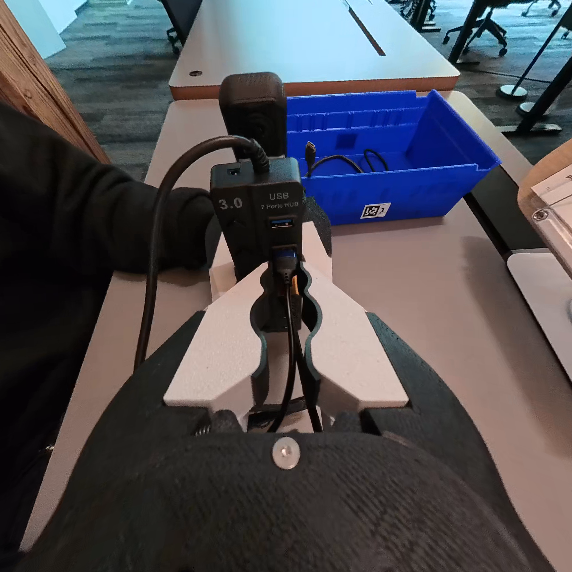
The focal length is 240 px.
Looking at pixel (553, 235) and pixel (381, 339), the camera sits closer to pixel (381, 339).
Pixel (531, 253) sits 363 millimeters from the camera.
The distance from the camera to pixel (99, 67) comes out to 2506 millimeters.
Measured from the camera, pixel (108, 60) is 2596 millimeters away.
The scene depth at pixel (495, 109) is 2054 millimeters.
As far as I can tell, pixel (40, 437) is 286 millimeters from the camera.
Pixel (108, 60) and pixel (531, 253) sit about 3997 millimeters from each other.
